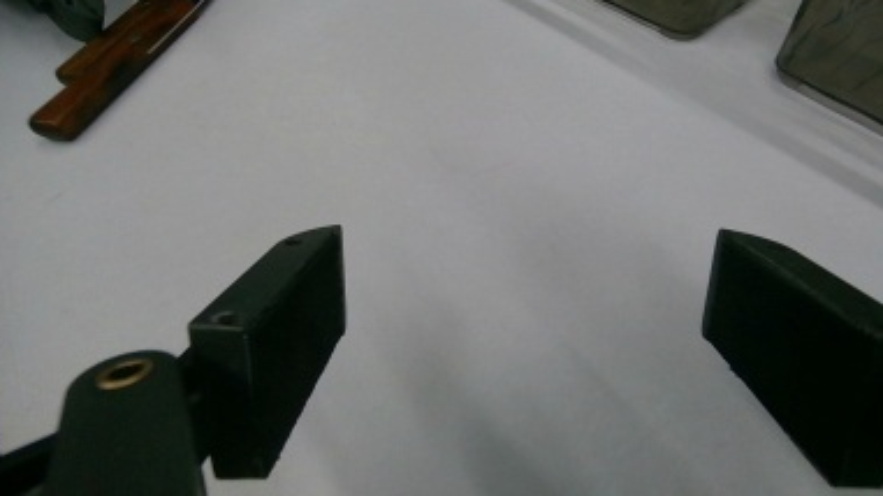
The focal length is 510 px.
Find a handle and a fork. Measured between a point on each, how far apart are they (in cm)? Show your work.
Handle: pixel (68, 114), depth ≈ 20.7 cm
Fork: pixel (100, 70), depth ≈ 22.3 cm
Gap across the image ≈ 2.3 cm
Depth gap = 22.3 - 20.7 = 1.6 cm
Straight-line distance = √(gap across the image² + depth gap²) = √(2.3² + 1.6²) = 2.8 cm
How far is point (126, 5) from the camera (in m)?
0.282
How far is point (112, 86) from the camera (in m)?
0.222
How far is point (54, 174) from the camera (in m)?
0.199
